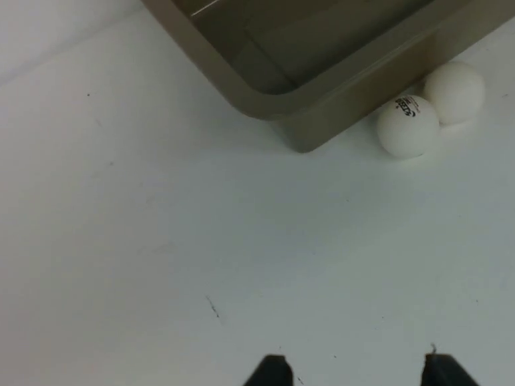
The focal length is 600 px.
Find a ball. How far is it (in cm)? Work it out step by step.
Position in the image: (453, 91)
Edge pixels: (440, 66), (472, 117)
Size in the image = √((472 − 440)² + (117 − 66)²) = 60 px
True size ≈ 3.9 cm
Depth = focal length × true size ÷ size in the image = 600 × 3.9 ÷ 60 = 39.0 cm
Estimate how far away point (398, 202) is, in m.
0.390
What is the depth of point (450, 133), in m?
0.411
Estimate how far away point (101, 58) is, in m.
0.470
